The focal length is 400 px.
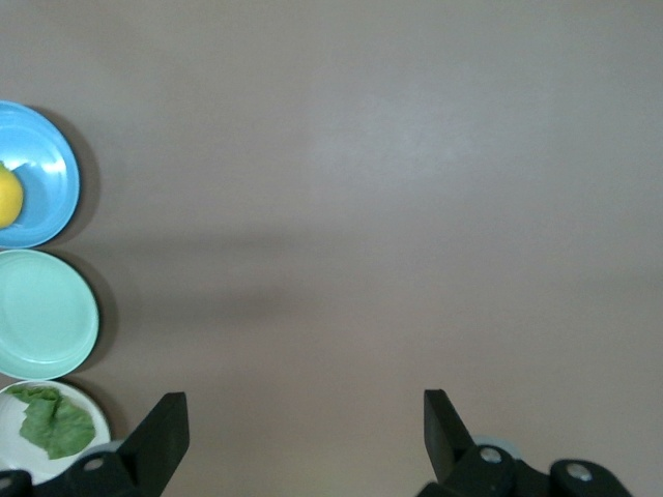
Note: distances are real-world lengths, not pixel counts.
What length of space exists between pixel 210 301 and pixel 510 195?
459 mm

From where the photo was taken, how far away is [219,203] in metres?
0.568

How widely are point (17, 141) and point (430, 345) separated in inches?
25.63

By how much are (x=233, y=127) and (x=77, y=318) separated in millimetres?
365

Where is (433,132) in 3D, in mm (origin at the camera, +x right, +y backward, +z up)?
(137, -549, 162)

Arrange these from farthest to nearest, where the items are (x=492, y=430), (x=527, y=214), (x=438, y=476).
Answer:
(x=492, y=430) → (x=527, y=214) → (x=438, y=476)

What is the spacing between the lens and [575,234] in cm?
57.2

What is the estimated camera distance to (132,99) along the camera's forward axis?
545 mm

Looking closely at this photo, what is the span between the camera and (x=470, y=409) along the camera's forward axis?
2.036 feet

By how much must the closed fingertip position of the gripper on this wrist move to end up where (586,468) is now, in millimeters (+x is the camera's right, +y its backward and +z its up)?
(71, 70, 8)

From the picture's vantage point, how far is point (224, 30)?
52.8 cm

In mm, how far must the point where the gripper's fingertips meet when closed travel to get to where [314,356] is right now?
455

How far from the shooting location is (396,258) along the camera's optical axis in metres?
0.580

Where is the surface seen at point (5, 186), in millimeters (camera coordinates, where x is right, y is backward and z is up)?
(-436, -527, 84)

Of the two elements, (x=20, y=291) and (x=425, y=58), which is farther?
(x=20, y=291)

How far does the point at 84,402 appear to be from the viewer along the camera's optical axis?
23.73 inches

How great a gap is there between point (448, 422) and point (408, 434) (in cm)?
56.6

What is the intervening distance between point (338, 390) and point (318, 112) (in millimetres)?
412

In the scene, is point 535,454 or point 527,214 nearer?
point 527,214

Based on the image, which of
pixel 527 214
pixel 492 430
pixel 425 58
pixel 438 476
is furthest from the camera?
pixel 492 430

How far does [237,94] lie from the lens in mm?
543

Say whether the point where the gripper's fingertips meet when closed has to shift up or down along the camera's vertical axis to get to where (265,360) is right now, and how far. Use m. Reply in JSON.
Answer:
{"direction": "down", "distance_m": 0.109}

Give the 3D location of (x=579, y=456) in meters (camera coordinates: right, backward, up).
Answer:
(0.392, -0.633, -0.329)

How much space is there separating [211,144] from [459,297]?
16.39 inches

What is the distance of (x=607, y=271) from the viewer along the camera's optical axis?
1.907 ft

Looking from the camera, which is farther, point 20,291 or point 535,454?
point 535,454

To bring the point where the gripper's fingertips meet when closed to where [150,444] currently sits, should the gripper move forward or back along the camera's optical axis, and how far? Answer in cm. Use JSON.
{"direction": "back", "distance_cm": 4.5}
